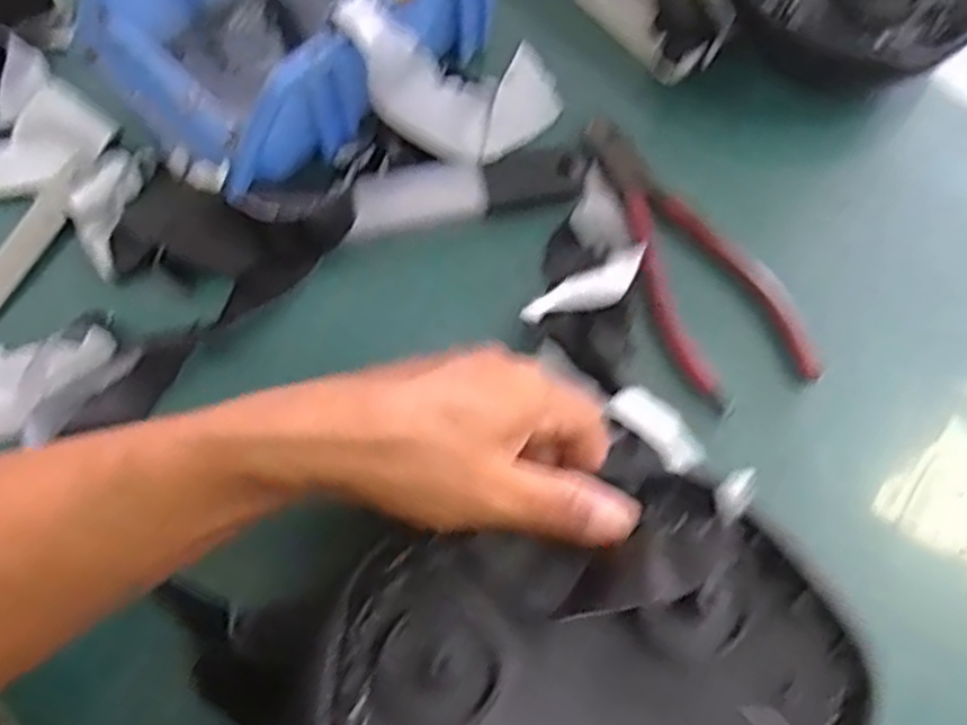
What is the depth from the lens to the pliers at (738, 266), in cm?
40.4
